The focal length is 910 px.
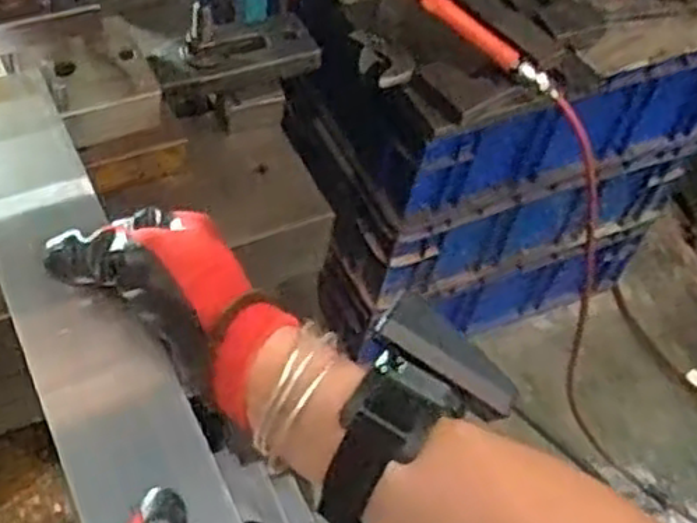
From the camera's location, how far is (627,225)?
4.358 ft

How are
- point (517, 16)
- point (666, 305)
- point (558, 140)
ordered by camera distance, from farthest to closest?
point (666, 305) > point (558, 140) > point (517, 16)

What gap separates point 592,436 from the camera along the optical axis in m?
1.258

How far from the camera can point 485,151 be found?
1.020 meters

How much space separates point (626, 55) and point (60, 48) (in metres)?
0.689

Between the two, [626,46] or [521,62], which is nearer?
[521,62]

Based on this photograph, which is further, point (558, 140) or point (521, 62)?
point (558, 140)

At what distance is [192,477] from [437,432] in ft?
0.355

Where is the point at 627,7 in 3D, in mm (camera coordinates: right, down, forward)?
(335, -305, 1102)

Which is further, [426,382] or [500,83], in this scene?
[500,83]

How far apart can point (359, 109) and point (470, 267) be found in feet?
0.970

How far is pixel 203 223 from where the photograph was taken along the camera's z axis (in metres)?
0.466

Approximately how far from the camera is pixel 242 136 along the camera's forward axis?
23.74 inches

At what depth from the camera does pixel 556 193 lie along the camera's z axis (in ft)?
3.802

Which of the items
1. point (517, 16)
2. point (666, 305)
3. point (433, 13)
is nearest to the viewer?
point (433, 13)

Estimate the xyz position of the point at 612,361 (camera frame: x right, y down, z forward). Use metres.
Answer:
(0.395, 0.148, 1.414)

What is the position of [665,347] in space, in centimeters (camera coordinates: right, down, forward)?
(47.2, 12.6, 141.0)

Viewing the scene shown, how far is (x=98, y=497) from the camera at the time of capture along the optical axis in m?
0.389

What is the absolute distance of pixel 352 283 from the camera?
1188 millimetres

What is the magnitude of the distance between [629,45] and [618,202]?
28.8 centimetres

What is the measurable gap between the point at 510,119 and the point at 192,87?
503mm

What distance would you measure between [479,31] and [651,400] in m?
0.675

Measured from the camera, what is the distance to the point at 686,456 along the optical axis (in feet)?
4.237
